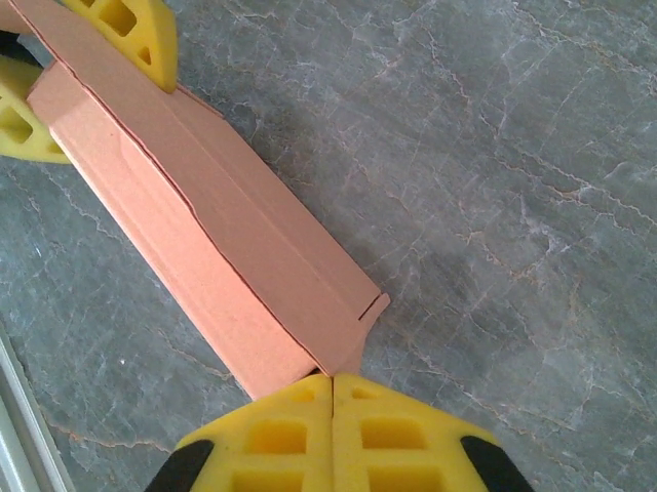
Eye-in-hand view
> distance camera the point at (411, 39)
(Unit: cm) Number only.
23.0
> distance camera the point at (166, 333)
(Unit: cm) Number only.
25.5
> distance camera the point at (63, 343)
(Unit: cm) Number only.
27.5
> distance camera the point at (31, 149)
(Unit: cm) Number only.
15.3
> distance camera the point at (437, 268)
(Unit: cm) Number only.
21.7
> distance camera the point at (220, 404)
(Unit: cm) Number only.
24.3
